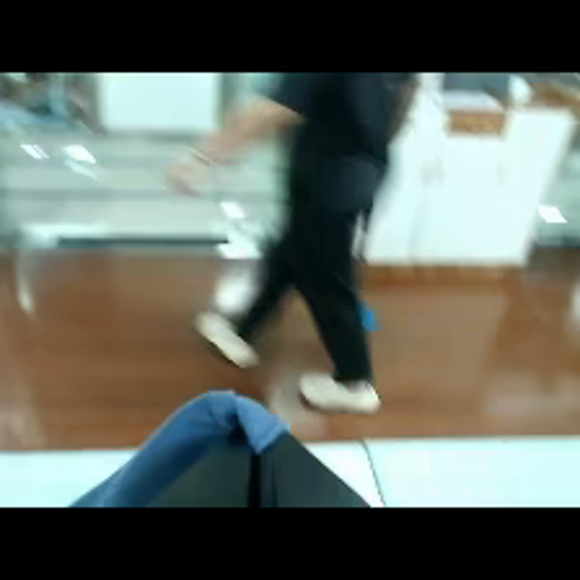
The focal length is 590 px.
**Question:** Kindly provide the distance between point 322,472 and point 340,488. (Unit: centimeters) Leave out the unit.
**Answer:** 0.7

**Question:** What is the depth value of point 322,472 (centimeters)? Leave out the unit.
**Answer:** 14.9

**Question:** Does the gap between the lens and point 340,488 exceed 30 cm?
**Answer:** No.

